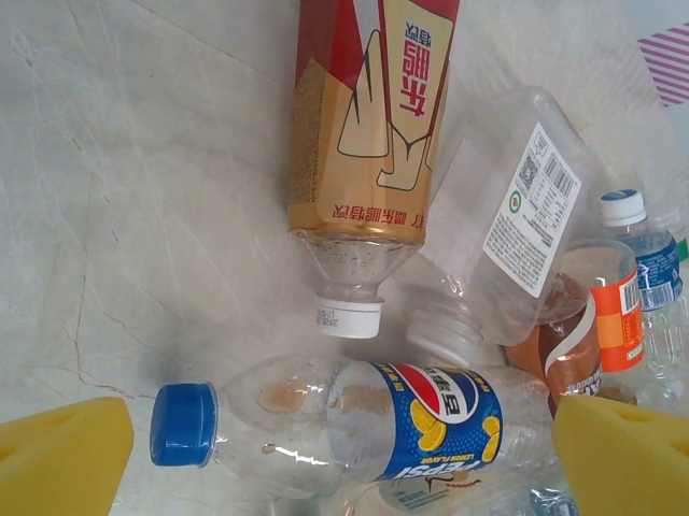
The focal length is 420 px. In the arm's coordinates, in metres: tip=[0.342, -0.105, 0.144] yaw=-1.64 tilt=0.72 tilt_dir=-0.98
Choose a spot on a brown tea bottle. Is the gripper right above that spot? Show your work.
Brown tea bottle: pixel (361, 140)
Going straight down, the gripper lands at: (187, 328)
Gap right in the picture ~ 0.052 m
Gap up in the picture ~ 0.080 m
Picture right, in the arm's axes = (cos(yaw), sin(yaw)) = (cos(-1.64), sin(-1.64)) = (-0.069, -0.998)
Picture up, in the arm's axes = (-sin(yaw), cos(yaw)) = (0.998, -0.069)
Move = gap right * picture right + gap up * picture up = 0.052 * (-0.069, -0.998) + 0.080 * (0.998, -0.069) = (0.076, -0.057) m
Target = tip + move = (0.342, -0.105) + (0.076, -0.057) = (0.418, -0.162) m
Distance to move = sqrt(0.076**2 + (-0.057)**2) = 0.095 m
Lined up (within 0.02 m)? 0.095 >= 0.02, so no
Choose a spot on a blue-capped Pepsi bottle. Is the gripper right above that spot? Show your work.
Blue-capped Pepsi bottle: pixel (432, 414)
Going straight down, the gripper lands at: (187, 328)
Gap right in the picture ~ 0.095 m
Gap up in the picture ~ -0.043 m
Picture right, in the arm's axes = (cos(yaw), sin(yaw)) = (cos(-1.64), sin(-1.64)) = (-0.069, -0.998)
Picture up, in the arm's axes = (-sin(yaw), cos(yaw)) = (0.998, -0.069)
Move = gap right * picture right + gap up * picture up = 0.095 * (-0.069, -0.998) + (-0.043) * (0.998, -0.069) = (-0.049, -0.092) m
Target = tip + move = (0.342, -0.105) + (-0.049, -0.092) = (0.293, -0.197) m
Distance to move = sqrt((-0.049)**2 + (-0.092)**2) = 0.104 m
Lined up (within 0.02 m)? 0.104 >= 0.02, so no
